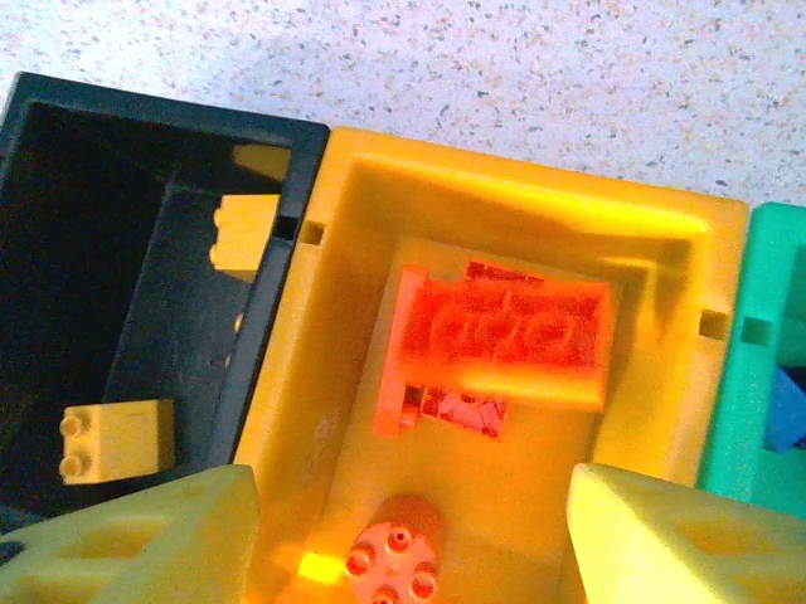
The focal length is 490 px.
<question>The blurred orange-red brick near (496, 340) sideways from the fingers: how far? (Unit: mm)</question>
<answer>27 millimetres to the right</answer>
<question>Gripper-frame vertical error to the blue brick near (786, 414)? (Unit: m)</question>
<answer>0.030 metres down</answer>
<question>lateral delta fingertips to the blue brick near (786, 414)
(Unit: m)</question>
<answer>0.123 metres to the right</answer>
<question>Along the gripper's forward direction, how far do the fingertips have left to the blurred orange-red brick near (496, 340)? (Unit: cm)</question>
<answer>6.7 centimetres</answer>
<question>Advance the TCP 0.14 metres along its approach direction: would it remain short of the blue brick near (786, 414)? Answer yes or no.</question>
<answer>No</answer>
